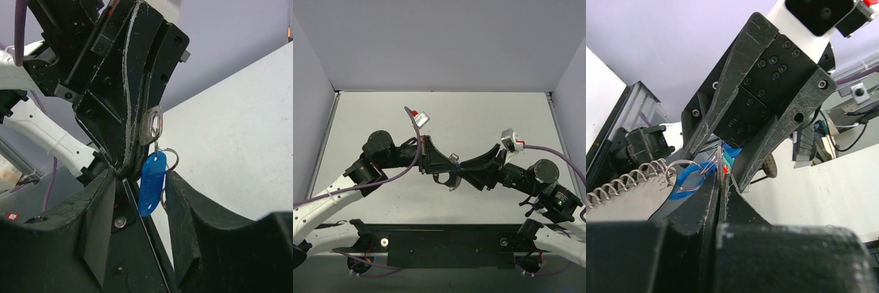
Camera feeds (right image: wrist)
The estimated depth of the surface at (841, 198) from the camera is 88.9 inches.
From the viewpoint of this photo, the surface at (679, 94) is 30.3 inches away.
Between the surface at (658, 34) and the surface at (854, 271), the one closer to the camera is the surface at (854, 271).
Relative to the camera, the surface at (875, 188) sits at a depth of 84.6 inches.
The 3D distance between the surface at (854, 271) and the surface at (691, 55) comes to 28.4 inches.
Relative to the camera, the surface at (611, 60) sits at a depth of 26.8 inches.
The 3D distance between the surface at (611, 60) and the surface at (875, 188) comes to 89.8 inches.
